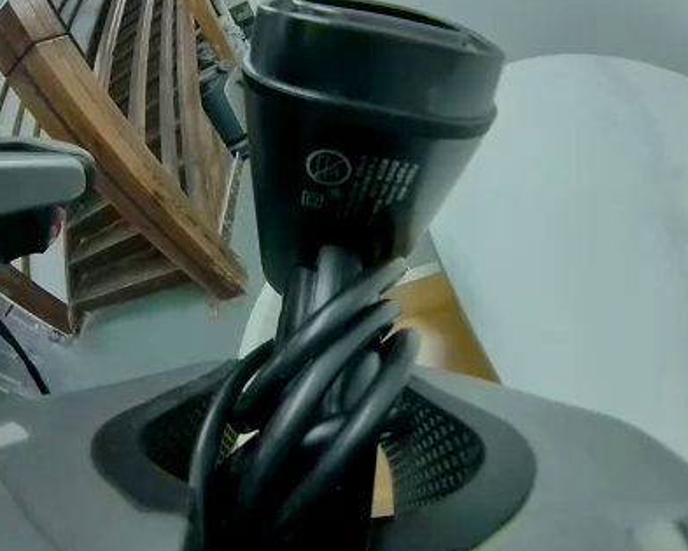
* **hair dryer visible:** true
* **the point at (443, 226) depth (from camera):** 16.8 centimeters
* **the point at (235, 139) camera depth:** 176.9 centimeters
